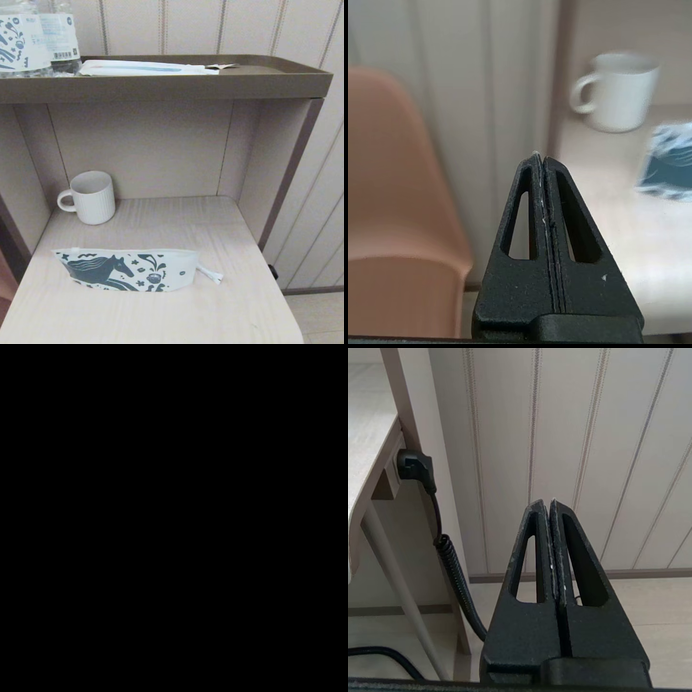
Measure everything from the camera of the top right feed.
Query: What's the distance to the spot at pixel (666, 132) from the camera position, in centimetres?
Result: 32.8
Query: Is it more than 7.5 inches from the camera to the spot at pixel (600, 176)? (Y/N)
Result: Y
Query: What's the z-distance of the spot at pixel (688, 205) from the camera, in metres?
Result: 0.349
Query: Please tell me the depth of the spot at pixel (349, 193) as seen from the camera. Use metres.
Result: 0.531
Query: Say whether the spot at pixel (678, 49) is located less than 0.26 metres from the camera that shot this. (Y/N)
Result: N
